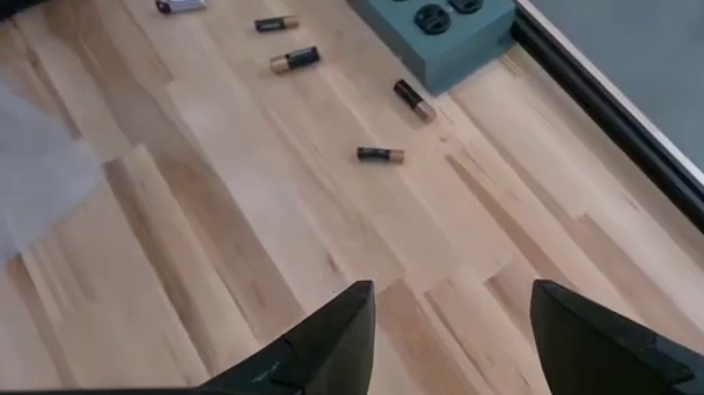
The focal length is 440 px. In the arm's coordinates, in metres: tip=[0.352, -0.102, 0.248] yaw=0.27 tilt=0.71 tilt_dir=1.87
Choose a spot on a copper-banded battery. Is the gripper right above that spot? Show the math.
Copper-banded battery: pixel (407, 94)
Going straight down, the gripper lands at: (439, 358)
Offset right in the picture ≈ -0.027 m
Offset up in the picture ≈ 0.239 m
Picture right, in the arm's axes = (cos(yaw), sin(yaw)) = (cos(0.27), sin(0.27)) = (0.964, 0.267)
Picture up, in the arm's axes = (-sin(yaw), cos(yaw)) = (-0.267, 0.964)
Move = offset right · picture right + offset up · picture up = -0.027 · (0.964, 0.267) + 0.239 · (-0.267, 0.964) = (-0.090, 0.223) m
New position = tip + move = (0.352, -0.102) + (-0.090, 0.223) = (0.262, 0.121) m
Length of the move = √((-0.090)² + 0.223²) = 0.240 m
Lined up (within 0.02 m)? 0.240 ≥ 0.02, so no
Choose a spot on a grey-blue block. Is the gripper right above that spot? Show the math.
Grey-blue block: pixel (446, 55)
Going straight down, the gripper lands at: (439, 358)
Offset right in the picture ≈ 0.009 m
Offset up in the picture ≈ 0.264 m
Picture right, in the arm's axes = (cos(yaw), sin(yaw)) = (cos(0.27), sin(0.27)) = (0.964, 0.267)
Picture up, in the arm's axes = (-sin(yaw), cos(yaw)) = (-0.267, 0.964)
Move = offset right · picture right + offset up · picture up = 0.009 · (0.964, 0.267) + 0.264 · (-0.267, 0.964) = (-0.062, 0.257) m
New position = tip + move = (0.352, -0.102) + (-0.062, 0.257) = (0.290, 0.155) m
Length of the move = √((-0.062)² + 0.257²) = 0.264 m
Lined up (within 0.02 m)? 0.264 ≥ 0.02, so no
